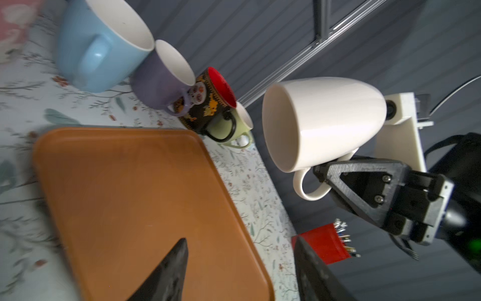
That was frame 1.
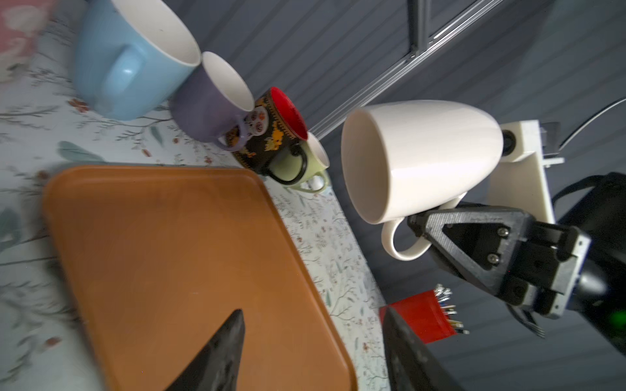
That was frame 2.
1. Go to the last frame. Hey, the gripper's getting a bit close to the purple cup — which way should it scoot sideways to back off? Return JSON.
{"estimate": "right"}
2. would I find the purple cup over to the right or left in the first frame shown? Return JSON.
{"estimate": "left"}
